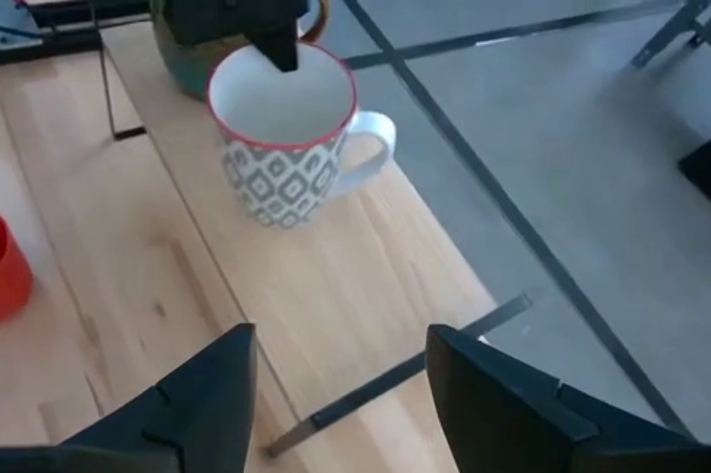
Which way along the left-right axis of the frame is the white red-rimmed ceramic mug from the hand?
Left

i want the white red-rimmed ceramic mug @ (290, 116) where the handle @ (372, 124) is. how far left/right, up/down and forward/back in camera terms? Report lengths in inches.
2 inches right, 0 inches down, 1 inch back

